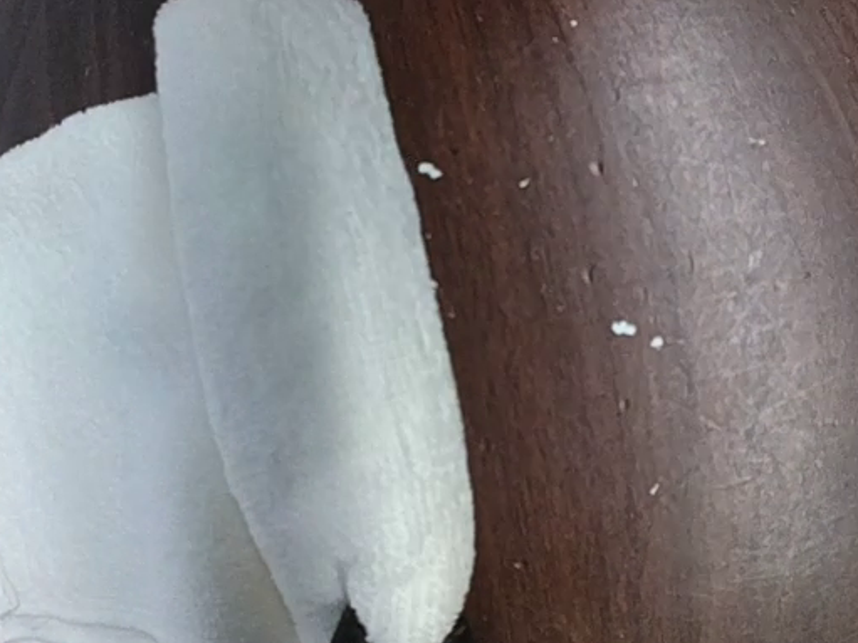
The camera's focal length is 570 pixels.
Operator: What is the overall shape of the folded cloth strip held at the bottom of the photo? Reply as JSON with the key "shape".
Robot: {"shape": "long strip"}
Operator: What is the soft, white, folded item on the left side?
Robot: A cloth or towel
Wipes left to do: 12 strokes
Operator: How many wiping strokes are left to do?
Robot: 12 strokes
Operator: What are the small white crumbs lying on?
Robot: A dark brown wooden surface
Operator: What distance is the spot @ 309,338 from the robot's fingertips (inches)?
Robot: About 2.2 inches.
